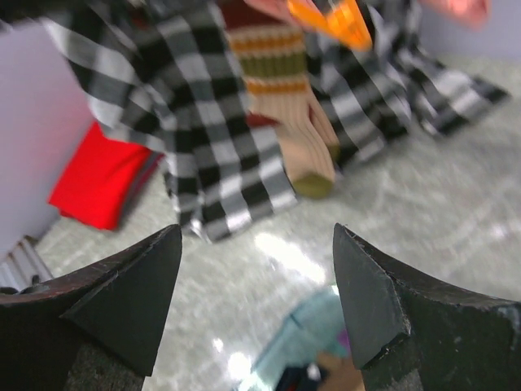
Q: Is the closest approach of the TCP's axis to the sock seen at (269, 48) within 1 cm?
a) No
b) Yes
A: a
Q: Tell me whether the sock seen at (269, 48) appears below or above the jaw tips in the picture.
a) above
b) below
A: a
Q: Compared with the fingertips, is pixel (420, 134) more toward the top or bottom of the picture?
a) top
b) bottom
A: a
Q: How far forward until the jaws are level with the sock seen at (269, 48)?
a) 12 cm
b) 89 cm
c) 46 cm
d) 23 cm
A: d
